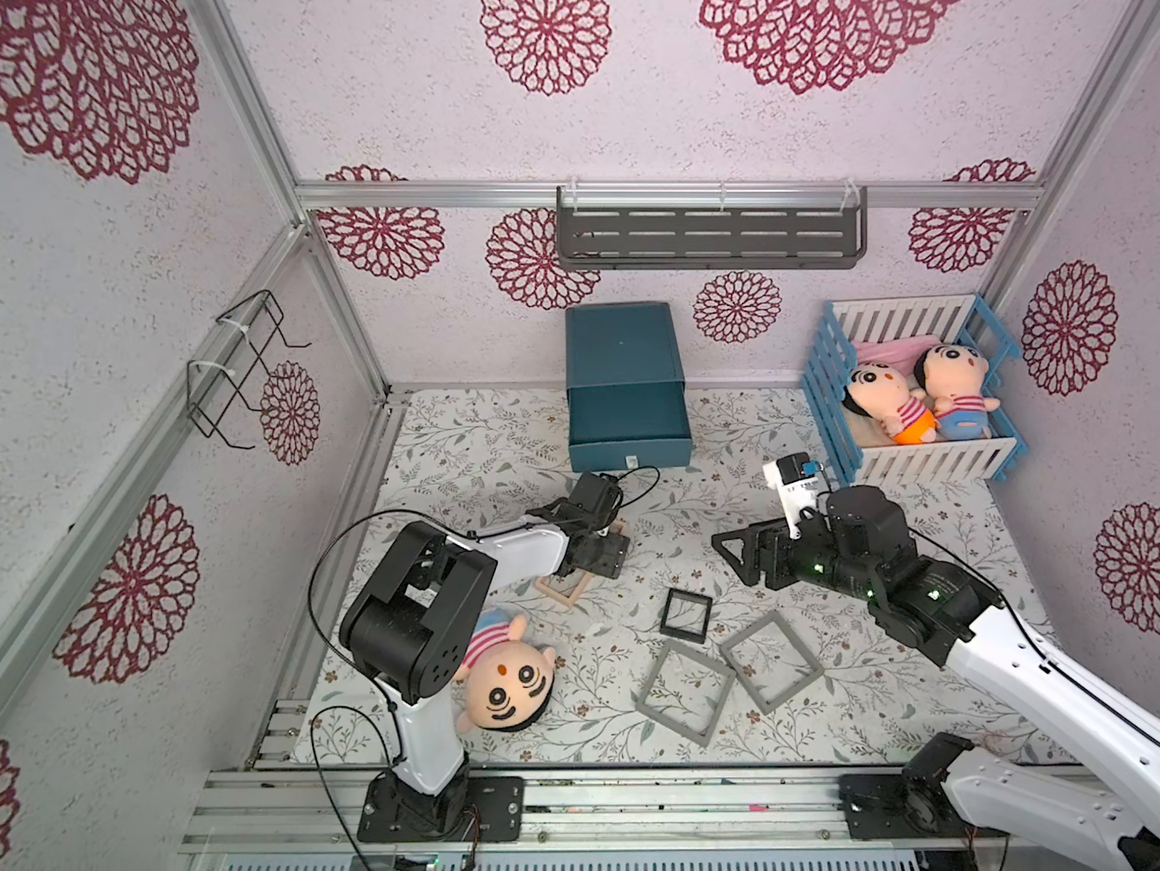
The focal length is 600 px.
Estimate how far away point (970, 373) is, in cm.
104.1
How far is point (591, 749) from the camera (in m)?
0.806
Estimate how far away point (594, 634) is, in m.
0.909
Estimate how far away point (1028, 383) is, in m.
1.032
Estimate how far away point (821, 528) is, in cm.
70.2
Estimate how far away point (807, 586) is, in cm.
96.2
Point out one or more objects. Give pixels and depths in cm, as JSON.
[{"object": "plush doll orange pants", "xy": [878, 392], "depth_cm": 104.9}, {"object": "plush doll blue pants", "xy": [954, 374], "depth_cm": 104.5}, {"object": "black brooch box", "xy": [686, 615], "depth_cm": 93.0}, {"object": "blue white toy crib", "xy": [898, 388], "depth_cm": 103.8}]
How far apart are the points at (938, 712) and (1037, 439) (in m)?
0.500
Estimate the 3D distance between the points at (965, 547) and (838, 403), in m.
0.319
